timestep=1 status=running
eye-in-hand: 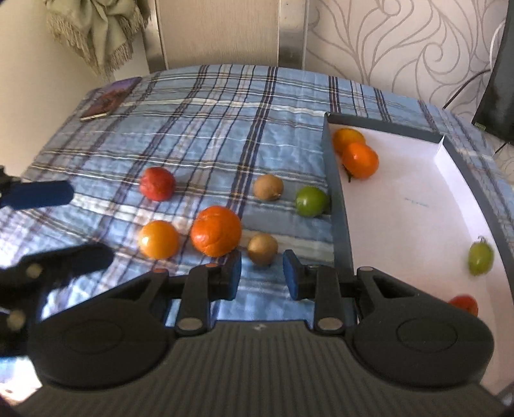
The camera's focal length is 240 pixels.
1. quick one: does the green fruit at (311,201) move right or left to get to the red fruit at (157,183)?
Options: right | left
left
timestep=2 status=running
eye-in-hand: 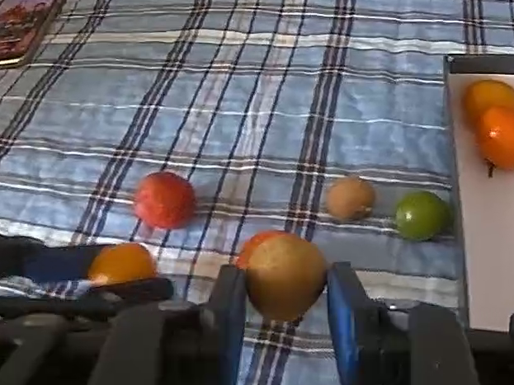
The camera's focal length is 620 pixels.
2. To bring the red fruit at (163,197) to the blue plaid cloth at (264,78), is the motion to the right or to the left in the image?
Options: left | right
right
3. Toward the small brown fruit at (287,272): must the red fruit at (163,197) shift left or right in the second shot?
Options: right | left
right
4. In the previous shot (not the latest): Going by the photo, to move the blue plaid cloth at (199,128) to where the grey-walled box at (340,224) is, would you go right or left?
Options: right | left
right
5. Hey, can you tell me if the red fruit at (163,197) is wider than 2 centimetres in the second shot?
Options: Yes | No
Yes
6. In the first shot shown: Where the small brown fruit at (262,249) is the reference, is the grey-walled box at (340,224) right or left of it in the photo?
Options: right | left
right
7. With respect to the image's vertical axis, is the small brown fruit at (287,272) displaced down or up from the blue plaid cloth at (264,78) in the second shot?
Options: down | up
down
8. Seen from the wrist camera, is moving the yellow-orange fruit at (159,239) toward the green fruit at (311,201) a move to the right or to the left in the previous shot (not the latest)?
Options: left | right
right
